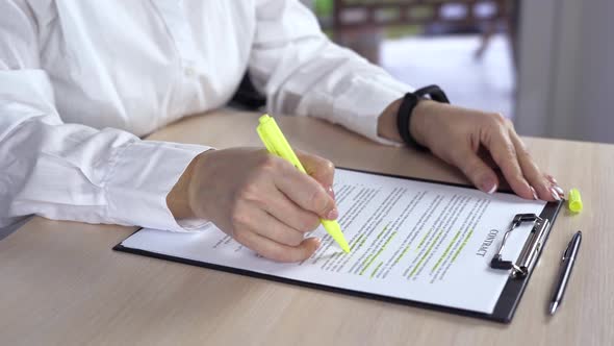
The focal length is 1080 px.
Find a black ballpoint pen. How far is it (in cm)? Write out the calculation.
Pixel: (565, 271)
Endpoints: (551, 314), (579, 230)
Apparent size = sqrt((579 - 551)**2 + (314 - 230)**2) = 89 px
Real size ~ 6.3 cm
Distance from the camera = focal length * real size / apparent size = 1080 * 6.3 / 89 = 76.4 cm
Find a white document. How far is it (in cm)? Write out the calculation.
Pixel: (387, 241)
Endpoints: (122, 244), (525, 241)
Apparent size = sqrt((525 - 122)**2 + (244 - 241)**2) = 403 px
Real size ~ 30.9 cm
Distance from the camera = focal length * real size / apparent size = 1080 * 30.9 / 403 = 82.8 cm
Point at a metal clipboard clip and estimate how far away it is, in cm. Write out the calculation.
Pixel: (528, 248)
Endpoints: (509, 269), (539, 217)
Apparent size = sqrt((539 - 509)**2 + (269 - 217)**2) = 60 px
Real size ~ 4.4 cm
Distance from the camera = focal length * real size / apparent size = 1080 * 4.4 / 60 = 79.2 cm
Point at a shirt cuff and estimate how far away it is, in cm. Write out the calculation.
Pixel: (149, 184)
Endpoints: (133, 224), (165, 142)
Apparent size = sqrt((165 - 133)**2 + (224 - 142)**2) = 88 px
Real size ~ 7.2 cm
Distance from the camera = focal length * real size / apparent size = 1080 * 7.2 / 88 = 88.4 cm
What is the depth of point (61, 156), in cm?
90.3
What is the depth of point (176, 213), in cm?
87.0
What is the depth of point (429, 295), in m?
0.751
